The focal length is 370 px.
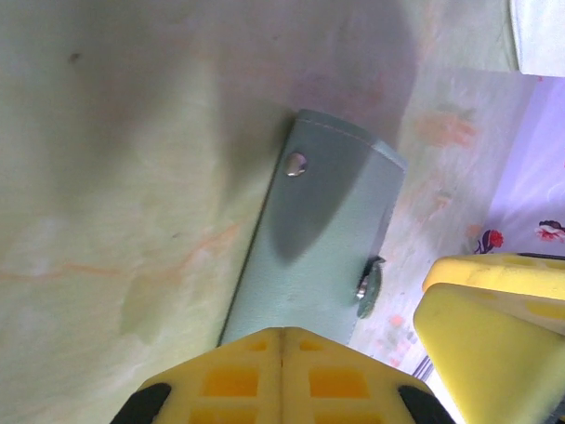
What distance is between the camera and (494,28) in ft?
0.876

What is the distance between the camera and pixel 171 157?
0.264 ft

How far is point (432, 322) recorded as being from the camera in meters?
0.102

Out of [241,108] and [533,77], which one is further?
[533,77]

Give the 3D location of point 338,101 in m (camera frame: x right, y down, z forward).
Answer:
(0.020, -0.039, 0.128)

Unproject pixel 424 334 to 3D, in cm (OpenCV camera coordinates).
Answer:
(4.0, 3.5, 10.4)

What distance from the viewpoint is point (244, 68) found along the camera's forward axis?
0.089 m

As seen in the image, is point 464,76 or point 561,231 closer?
point 464,76

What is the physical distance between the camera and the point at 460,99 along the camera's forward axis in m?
0.253

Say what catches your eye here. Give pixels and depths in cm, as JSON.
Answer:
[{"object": "green table", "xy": [120, 173], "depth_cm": 7.2}, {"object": "closed grey-blue holder", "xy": [323, 237], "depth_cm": 10.5}]

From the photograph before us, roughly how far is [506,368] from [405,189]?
149 millimetres

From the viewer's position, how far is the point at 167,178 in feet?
0.268

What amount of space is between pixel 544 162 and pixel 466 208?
0.987 ft

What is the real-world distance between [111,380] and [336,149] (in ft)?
0.268

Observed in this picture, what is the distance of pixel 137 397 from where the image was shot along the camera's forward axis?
60mm

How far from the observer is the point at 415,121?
197 mm

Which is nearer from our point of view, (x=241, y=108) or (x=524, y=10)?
(x=241, y=108)

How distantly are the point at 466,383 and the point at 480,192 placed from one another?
445 mm
